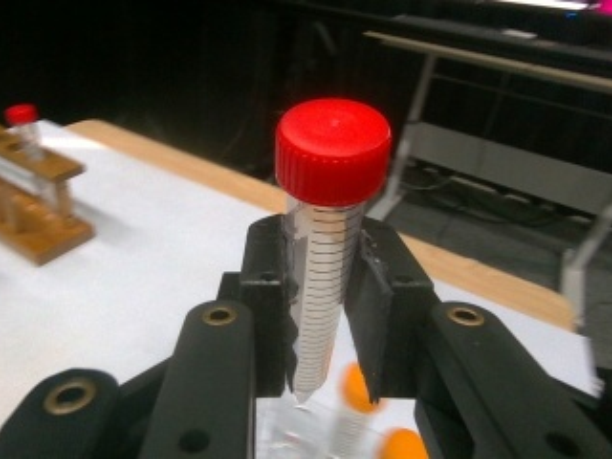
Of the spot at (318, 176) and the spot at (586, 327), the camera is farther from the spot at (586, 327).
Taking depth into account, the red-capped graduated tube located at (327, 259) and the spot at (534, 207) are 2.28 metres apart.
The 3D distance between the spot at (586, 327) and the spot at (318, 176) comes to 1.66 metres.
